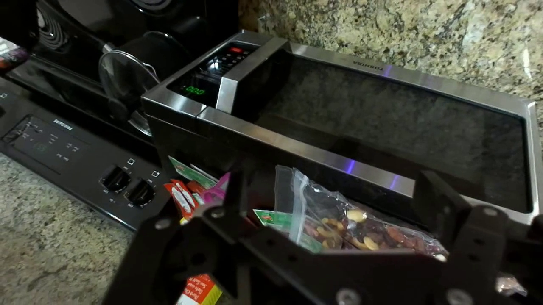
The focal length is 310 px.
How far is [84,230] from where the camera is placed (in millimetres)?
714

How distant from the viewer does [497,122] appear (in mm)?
399

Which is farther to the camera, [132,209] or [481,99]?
[132,209]

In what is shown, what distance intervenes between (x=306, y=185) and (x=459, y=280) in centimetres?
25.6

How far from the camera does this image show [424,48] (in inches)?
19.18

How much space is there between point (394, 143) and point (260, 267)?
321 mm

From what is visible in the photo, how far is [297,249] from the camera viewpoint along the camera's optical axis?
8.9cm

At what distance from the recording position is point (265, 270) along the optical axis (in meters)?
0.085

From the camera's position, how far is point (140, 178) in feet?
2.199

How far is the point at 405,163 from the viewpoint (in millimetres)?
344

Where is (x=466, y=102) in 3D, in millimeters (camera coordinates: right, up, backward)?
(265, 70, -429)

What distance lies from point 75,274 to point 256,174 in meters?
0.508

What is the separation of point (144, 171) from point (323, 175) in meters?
0.517

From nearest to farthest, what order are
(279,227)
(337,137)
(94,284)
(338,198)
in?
(338,198)
(337,137)
(279,227)
(94,284)

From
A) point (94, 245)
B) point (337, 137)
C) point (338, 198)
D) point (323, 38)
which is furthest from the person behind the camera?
point (94, 245)

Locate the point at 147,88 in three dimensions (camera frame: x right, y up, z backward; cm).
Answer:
(-23.9, 12.3, -59.2)

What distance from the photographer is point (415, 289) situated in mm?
83

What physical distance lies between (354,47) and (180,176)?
0.368 m

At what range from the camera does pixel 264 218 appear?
45.0 centimetres

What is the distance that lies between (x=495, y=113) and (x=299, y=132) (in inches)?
10.42

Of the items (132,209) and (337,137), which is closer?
(337,137)

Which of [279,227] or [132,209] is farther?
[132,209]

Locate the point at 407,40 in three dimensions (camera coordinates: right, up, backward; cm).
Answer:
(21.2, 17.9, -49.1)
